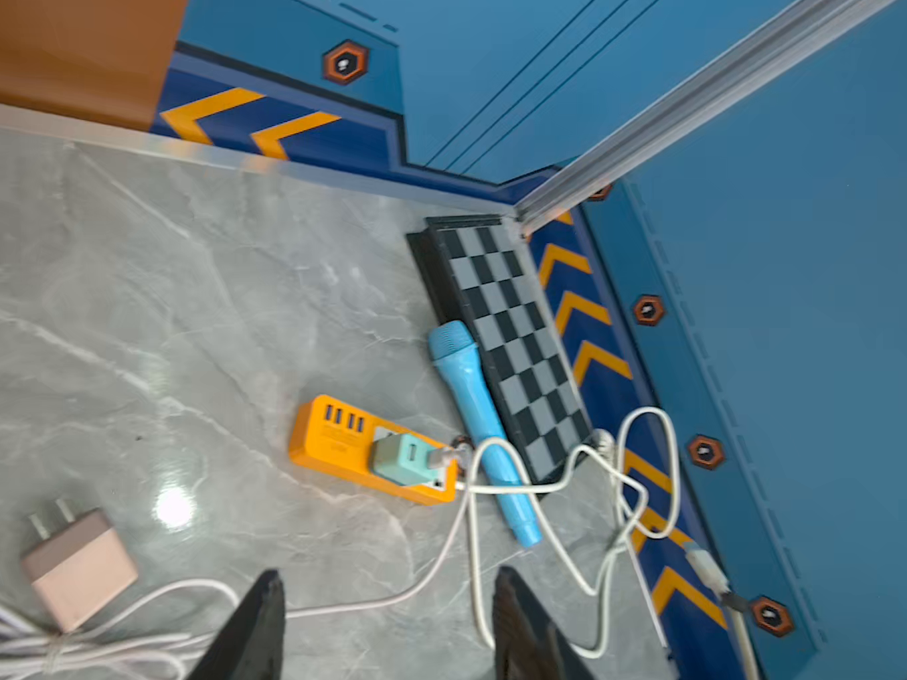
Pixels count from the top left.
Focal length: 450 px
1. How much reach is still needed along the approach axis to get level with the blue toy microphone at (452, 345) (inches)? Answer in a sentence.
The along-axis distance from the fingertips to the blue toy microphone at (452, 345) works out to 13.9 inches.
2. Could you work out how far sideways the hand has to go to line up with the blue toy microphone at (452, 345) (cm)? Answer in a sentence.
To be in line with the blue toy microphone at (452, 345), the fingertips should slide 6.3 centimetres to the right.
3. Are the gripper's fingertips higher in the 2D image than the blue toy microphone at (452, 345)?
No.
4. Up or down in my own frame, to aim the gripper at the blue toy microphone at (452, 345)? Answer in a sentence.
To aim directly at the blue toy microphone at (452, 345), the end effector must shift, in its own frame, down.
